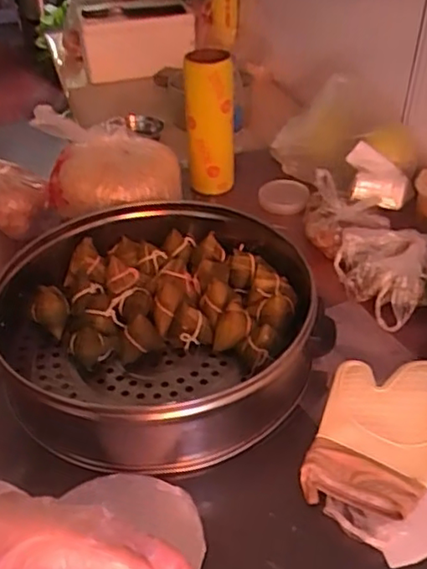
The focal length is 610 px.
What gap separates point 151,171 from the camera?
1083 mm

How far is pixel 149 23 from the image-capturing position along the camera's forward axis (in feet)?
5.373

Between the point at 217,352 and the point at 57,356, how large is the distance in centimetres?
24.1

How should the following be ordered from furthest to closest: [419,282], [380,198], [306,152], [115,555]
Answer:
[306,152] > [380,198] > [419,282] > [115,555]

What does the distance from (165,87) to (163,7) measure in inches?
13.22

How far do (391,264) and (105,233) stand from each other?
477 mm

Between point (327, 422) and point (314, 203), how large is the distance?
1.692 ft

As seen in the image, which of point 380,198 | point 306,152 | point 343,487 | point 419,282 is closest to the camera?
point 343,487

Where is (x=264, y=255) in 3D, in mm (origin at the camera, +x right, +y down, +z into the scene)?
(84, -47, 1020)

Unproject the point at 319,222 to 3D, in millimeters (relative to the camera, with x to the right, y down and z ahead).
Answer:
(189, -111, 1104)

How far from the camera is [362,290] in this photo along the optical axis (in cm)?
99.5

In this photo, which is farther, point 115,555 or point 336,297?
point 336,297

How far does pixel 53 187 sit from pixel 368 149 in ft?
1.935

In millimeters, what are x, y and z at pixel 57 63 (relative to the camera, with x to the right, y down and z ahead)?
(-500, -708, 2017)

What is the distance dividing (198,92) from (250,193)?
276mm

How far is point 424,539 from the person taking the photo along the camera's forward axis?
658 millimetres

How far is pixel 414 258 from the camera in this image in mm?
973

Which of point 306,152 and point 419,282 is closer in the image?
point 419,282

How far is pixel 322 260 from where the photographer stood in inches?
42.52

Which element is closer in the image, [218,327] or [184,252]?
[218,327]

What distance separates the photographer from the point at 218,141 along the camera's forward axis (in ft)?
3.950

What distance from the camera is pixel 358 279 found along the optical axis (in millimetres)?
999

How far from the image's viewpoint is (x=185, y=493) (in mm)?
726
